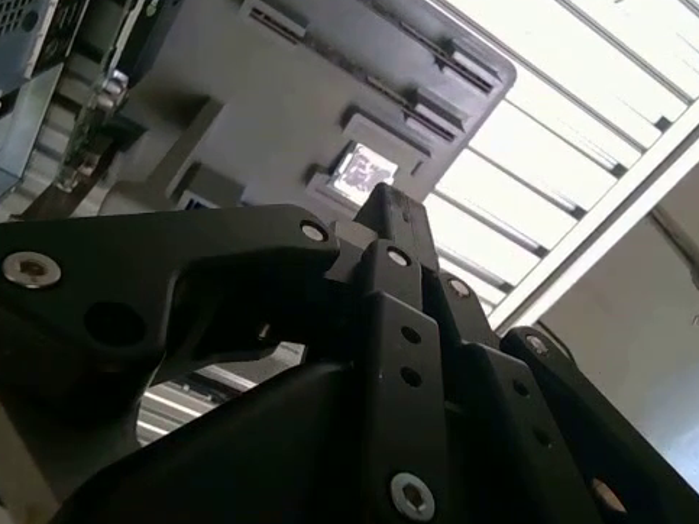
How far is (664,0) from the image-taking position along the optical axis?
314 mm

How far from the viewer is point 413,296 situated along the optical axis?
0.361ft

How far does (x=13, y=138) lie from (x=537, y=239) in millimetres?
358

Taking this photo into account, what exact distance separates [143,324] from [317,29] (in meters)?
0.286

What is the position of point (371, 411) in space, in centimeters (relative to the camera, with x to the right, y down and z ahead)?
(0.3, 1.9, 7.2)

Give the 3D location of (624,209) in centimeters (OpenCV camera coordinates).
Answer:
(19.3, -3.7, 39.2)

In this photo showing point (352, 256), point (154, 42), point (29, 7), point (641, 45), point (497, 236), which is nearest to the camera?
point (352, 256)

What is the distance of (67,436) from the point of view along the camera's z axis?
6.8cm

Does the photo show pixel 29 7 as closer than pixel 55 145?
Yes

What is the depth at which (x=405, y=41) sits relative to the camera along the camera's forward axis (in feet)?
1.061

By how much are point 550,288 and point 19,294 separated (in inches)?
16.20

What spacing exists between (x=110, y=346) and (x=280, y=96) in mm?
299

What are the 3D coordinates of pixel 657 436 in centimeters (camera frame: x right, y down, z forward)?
(93.3, 52.8, 170.9)

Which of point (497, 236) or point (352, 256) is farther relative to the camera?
point (497, 236)

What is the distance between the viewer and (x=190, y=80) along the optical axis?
343mm

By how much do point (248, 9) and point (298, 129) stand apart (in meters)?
0.081

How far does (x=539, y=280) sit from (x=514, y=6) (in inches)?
7.93

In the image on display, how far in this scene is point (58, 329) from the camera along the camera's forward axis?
6.7 centimetres

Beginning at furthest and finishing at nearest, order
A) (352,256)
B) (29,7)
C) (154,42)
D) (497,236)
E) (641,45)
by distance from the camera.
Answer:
(497,236) > (641,45) > (154,42) > (29,7) > (352,256)

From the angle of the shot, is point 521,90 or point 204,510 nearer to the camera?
point 204,510

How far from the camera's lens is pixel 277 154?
36.9 centimetres

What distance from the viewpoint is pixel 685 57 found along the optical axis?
33.2 centimetres

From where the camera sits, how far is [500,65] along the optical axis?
1.080ft
